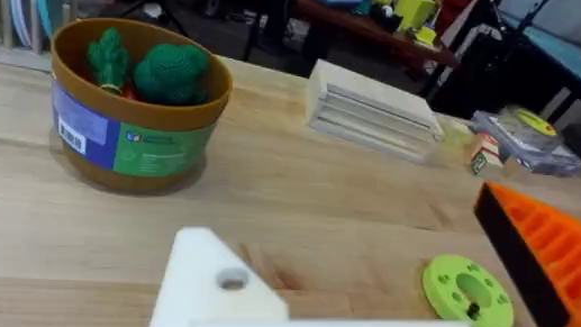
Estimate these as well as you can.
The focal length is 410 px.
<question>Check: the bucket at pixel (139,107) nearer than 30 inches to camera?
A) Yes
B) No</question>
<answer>A)</answer>
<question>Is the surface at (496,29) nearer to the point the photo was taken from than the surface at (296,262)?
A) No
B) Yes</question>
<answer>A)</answer>
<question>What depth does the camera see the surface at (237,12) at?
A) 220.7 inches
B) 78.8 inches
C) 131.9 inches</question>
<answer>C)</answer>
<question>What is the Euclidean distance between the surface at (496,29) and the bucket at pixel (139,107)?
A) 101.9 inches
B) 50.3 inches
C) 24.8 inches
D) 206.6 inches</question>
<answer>A)</answer>
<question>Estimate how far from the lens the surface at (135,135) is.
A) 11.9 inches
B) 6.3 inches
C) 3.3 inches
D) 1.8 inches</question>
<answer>A)</answer>
